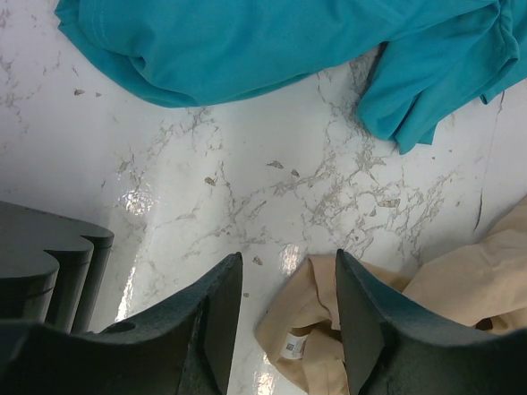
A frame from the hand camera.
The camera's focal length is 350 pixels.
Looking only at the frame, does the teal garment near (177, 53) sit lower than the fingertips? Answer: no
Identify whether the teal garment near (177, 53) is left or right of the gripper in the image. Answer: left
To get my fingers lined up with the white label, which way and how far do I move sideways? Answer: right 3mm
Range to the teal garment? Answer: about 257mm
